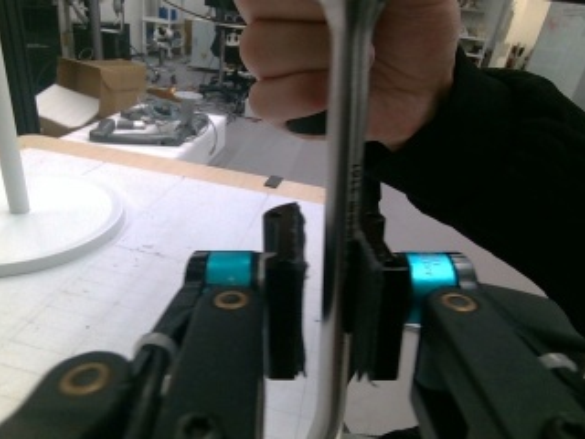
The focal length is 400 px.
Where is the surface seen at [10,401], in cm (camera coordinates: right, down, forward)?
(-17.6, 11.3, 24.0)

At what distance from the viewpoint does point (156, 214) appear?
1.535 feet

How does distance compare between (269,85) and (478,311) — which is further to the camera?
(269,85)

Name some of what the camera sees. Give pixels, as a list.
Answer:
- metal shank (342, 183)

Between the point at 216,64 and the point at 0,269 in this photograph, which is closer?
the point at 0,269

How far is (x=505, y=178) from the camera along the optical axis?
0.718 feet

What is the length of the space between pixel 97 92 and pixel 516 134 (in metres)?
2.666

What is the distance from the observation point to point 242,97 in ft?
12.272

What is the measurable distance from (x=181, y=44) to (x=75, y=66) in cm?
225.2

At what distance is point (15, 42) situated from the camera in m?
1.211

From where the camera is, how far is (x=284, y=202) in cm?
54.9

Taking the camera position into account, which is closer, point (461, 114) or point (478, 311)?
point (478, 311)

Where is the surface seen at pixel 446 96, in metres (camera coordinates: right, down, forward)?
(0.074, -0.059, 0.192)

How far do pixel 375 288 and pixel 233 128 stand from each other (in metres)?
3.121

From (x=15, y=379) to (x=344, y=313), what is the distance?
268mm

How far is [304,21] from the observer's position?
0.125 m

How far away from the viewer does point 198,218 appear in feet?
1.553

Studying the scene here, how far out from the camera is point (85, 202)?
44.9cm
